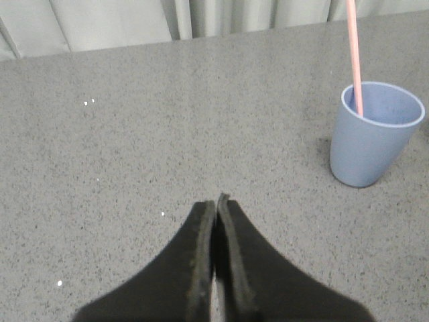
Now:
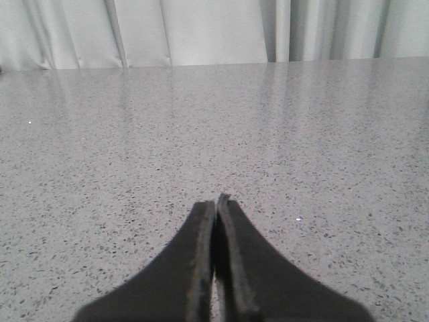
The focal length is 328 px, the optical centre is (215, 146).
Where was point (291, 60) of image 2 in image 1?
[194, 36]
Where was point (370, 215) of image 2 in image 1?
hidden
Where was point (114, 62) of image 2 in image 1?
[5, 54]
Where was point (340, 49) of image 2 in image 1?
[240, 21]
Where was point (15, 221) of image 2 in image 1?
out of view
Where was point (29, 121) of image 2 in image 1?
out of view
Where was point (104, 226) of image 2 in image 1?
[46, 304]
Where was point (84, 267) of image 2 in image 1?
out of view
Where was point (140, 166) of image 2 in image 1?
[64, 225]
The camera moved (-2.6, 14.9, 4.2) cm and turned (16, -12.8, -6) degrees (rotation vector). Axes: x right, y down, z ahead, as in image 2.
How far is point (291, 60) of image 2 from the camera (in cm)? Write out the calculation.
Same point in image 1: (194, 36)
Lens distortion: small
Without the rotation = (194, 36) rotated by (-16, 12.8, 6) degrees = (274, 133)
Disparity in y = 133 − 60 = 73 px
Pixels from centre = 133 − 146 = -13 px
Depth = (focal length × move down − pixels from centre × move ahead) ÷ disparity = (328 × 14.9 − (-13) × 4.2) ÷ 73 = (4887.2 − (-54.6)) ÷ 73 = 4941.8 ÷ 73 = 67.7 cm
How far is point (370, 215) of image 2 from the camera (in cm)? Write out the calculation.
Same point in image 1: hidden, so can't triangulate
Estimated depth ≈ 22.9 cm
